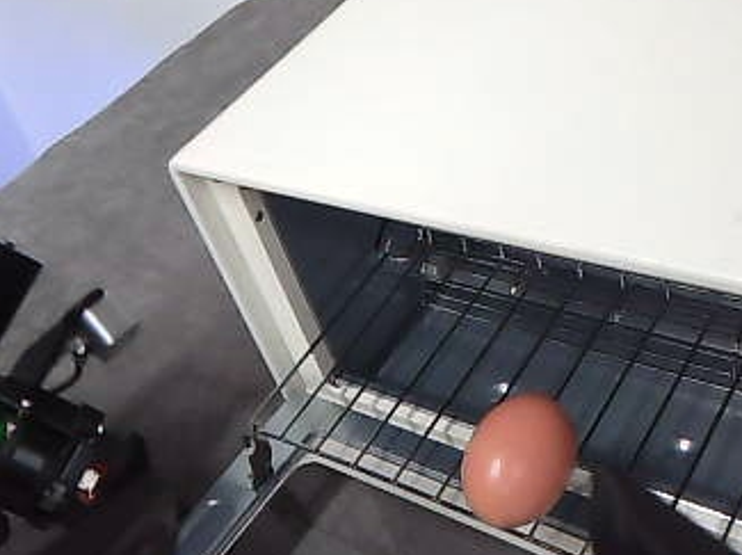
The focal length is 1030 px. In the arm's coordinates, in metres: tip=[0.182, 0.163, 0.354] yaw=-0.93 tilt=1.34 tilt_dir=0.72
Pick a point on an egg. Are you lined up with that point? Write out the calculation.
Egg: at (521, 460)
Going straight down, the gripper lands: below the picture
Offset right in the picture ≈ -0.012 m
Offset up in the picture ≈ 0.225 m
Picture right, in the arm's axes = (cos(yaw), sin(yaw)) = (cos(-0.93), sin(-0.93)) = (0.598, -0.802)
Picture up, in the arm's axes = (-sin(yaw), cos(yaw)) = (0.802, 0.598)
Move = offset right × picture right + offset up × picture up = -0.012 × (0.598, -0.802) + 0.225 × (0.802, 0.598) = (0.173, 0.144) m
Target = tip + move = (0.182, 0.163) + (0.173, 0.144) = (0.355, 0.307) m
Length of the move = √(0.173² + 0.144²) = 0.225 m
Lined up (within 0.02 m)? 0.225 ≥ 0.02, so no
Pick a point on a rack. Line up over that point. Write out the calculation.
Rack: at (592, 373)
Going straight down, the gripper lands: below the picture
Offset right in the picture ≈ 0.025 m
Offset up in the picture ≈ 0.324 m
Picture right, in the arm's axes = (cos(yaw), sin(yaw)) = (cos(-0.93), sin(-0.93)) = (0.598, -0.802)
Picture up, in the arm's axes = (-sin(yaw), cos(yaw)) = (0.802, 0.598)
Move = offset right × picture right + offset up × picture up = 0.025 × (0.598, -0.802) + 0.324 × (0.802, 0.598) = (0.275, 0.174) m
Target = tip + move = (0.182, 0.163) + (0.275, 0.174) = (0.457, 0.337) m
Length of the move = √(0.275² + 0.174²) = 0.325 m
Lined up already (within 0.02 m)? 0.325 ≥ 0.02, so no
